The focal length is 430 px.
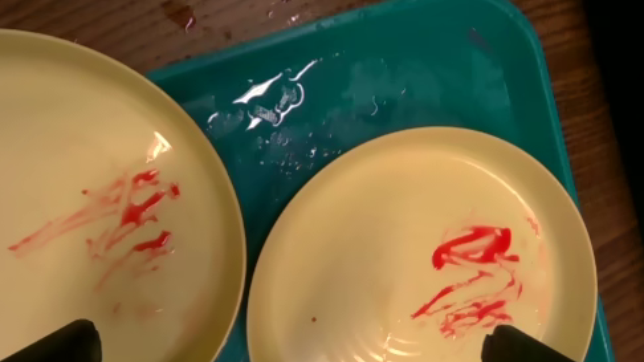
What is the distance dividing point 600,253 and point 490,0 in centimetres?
16.2

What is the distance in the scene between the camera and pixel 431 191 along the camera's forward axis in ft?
0.754

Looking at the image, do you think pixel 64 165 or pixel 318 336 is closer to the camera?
pixel 64 165

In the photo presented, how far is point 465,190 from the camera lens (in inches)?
9.21

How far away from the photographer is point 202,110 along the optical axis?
0.207m

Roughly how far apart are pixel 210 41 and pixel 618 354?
0.302 m

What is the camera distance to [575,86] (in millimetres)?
250

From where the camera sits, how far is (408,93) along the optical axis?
228 mm

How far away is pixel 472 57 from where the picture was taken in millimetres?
233

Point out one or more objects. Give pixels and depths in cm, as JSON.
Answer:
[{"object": "plates", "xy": [424, 284], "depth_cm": 23.5}, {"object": "turquoise tray", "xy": [424, 72], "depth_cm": 22.9}]

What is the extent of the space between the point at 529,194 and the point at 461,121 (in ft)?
0.176

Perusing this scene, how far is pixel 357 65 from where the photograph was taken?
0.221 m

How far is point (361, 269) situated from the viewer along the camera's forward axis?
0.226m

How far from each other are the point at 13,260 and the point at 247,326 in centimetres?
11.1

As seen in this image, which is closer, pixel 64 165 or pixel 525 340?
pixel 525 340

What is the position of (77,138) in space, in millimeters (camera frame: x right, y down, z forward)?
(-108, -19, 184)

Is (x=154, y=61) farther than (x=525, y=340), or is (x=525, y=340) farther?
(x=154, y=61)

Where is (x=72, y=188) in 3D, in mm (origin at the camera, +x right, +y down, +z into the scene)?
(-113, 3, 187)
